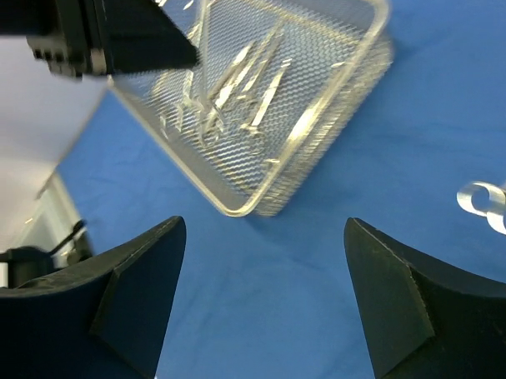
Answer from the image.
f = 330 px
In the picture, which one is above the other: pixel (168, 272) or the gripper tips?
In the picture, the gripper tips are above pixel (168, 272).

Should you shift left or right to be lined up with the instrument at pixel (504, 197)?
From what I can see, right.

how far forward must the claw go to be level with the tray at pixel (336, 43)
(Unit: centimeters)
Estimated 27.9 centimeters.

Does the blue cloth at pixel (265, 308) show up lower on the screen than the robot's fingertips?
Yes.

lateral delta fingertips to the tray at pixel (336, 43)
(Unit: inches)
My estimate is 3.3 inches right.

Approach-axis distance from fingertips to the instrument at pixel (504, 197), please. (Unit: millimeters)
About 75 millimeters, forward only.

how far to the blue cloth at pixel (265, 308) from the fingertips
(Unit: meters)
Close to 0.231 meters.

